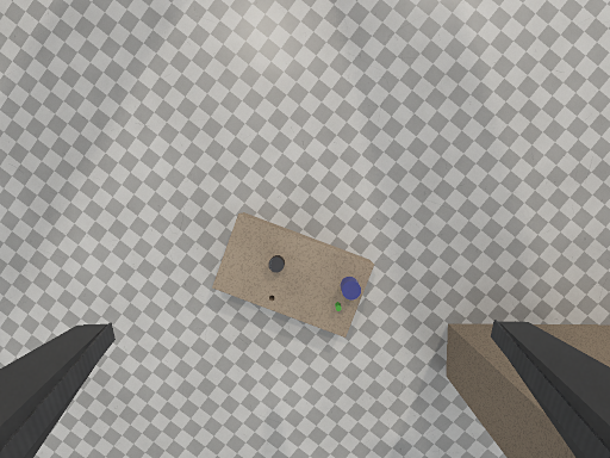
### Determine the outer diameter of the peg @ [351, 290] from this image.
14mm

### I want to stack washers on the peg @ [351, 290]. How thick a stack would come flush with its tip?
15mm

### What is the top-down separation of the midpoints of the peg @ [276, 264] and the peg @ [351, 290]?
56mm

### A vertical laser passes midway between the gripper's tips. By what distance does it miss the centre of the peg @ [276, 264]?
27mm

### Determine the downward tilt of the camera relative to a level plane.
85°

